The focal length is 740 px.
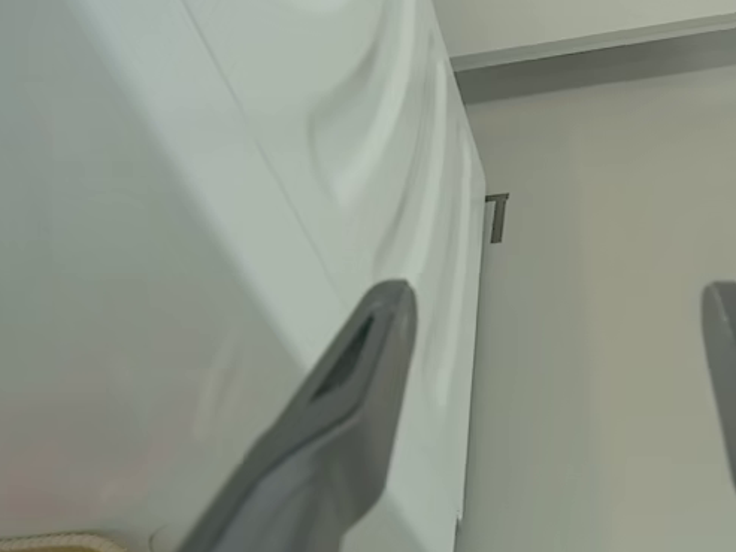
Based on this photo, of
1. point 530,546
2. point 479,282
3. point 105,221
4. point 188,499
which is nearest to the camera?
point 105,221

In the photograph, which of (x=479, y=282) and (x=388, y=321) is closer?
(x=388, y=321)

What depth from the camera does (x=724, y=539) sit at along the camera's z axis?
0.417 meters

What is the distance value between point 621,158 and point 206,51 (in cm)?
55.7

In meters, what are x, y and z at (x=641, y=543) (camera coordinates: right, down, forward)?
(0.165, 0.165, 0.435)

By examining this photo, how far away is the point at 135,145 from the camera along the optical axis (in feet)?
0.773

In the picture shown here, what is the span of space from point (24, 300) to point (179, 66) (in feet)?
0.354

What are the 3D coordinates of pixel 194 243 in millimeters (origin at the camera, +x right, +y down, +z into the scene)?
(-56, -11, 262)

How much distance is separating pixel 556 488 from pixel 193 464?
0.241 meters

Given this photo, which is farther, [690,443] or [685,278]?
[685,278]

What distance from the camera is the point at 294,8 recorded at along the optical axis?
33.2 cm

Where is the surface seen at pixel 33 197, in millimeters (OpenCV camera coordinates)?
(-103, -25, 256)

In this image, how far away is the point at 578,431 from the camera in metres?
0.509

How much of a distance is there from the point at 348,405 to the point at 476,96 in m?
0.870

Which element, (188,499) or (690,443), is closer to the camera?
(188,499)

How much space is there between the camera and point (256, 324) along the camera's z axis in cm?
28.9

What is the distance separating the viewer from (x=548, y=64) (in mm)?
911

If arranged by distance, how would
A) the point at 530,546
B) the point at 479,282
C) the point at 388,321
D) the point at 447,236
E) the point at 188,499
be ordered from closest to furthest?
the point at 388,321 → the point at 188,499 → the point at 530,546 → the point at 447,236 → the point at 479,282

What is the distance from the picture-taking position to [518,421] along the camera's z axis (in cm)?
53.3

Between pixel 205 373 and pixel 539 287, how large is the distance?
38.0 centimetres

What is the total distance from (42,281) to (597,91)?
0.695 m

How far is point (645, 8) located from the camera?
29.21 inches

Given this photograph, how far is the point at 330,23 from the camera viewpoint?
0.373 metres
